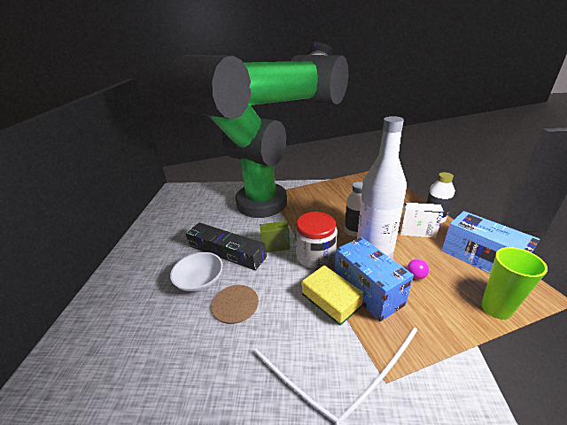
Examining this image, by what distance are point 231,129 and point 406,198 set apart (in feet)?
1.680

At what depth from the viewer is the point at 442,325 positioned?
1.673ft

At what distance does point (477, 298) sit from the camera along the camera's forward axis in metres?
0.551

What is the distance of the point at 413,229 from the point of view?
69.7 cm

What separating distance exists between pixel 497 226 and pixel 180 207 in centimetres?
77.5

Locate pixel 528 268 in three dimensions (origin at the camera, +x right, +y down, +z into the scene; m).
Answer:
(0.396, 0.091, 0.488)

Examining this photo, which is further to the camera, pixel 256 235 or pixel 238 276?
pixel 256 235

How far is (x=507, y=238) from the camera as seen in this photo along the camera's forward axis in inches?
22.38

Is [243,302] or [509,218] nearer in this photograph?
[243,302]

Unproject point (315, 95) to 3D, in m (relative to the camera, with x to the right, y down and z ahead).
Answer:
(0.079, -0.286, 0.736)

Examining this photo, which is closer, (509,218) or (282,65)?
(282,65)

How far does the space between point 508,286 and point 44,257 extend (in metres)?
0.783

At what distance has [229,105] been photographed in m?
0.568

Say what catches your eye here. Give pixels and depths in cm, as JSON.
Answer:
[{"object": "box", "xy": [483, 240], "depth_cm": 58.0}, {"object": "bottle", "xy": [384, 191], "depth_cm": 51.9}]

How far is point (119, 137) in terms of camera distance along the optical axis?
76.4 centimetres

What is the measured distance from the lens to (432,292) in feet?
1.864

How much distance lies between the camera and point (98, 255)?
684mm

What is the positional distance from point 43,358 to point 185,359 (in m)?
0.242
